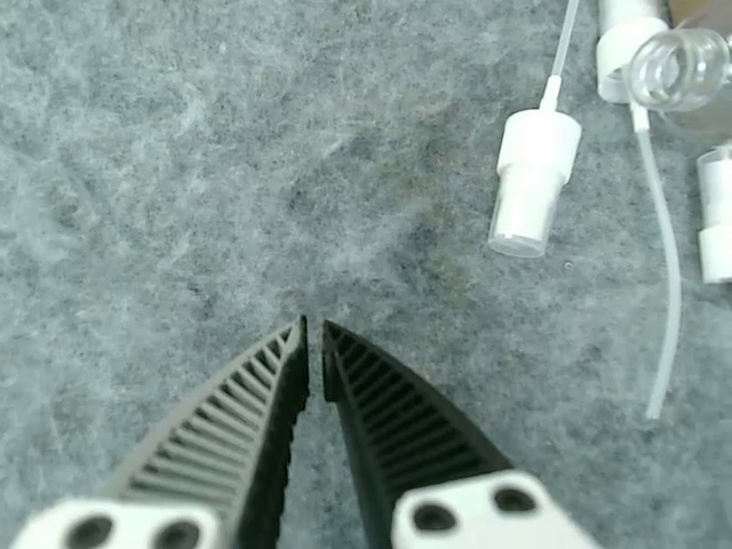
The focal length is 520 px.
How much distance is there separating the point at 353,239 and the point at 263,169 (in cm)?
3.4

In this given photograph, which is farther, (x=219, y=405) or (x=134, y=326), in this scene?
(x=134, y=326)

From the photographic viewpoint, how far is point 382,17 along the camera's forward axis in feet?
0.527

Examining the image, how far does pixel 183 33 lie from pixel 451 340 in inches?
4.78

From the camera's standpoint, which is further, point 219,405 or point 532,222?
point 532,222

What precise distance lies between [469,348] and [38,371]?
116mm

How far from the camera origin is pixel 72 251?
0.470 feet

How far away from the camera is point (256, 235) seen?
0.147m

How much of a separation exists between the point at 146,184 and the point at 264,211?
3.4cm

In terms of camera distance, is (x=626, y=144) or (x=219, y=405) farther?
(x=626, y=144)

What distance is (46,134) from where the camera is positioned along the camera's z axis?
0.149 m

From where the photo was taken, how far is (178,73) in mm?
155

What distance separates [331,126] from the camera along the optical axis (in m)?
0.154

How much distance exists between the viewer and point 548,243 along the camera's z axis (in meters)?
0.152

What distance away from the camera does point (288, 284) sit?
145 mm

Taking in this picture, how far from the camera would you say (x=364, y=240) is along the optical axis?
0.147m

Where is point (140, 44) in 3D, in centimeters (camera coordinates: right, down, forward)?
(-6.7, -7.1, 15.6)

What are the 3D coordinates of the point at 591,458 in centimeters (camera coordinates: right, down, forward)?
(6.1, 4.8, 14.0)

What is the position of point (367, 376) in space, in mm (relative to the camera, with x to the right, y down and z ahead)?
(1, 21, 111)

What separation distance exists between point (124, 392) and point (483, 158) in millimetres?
120

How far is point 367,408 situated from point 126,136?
108 millimetres
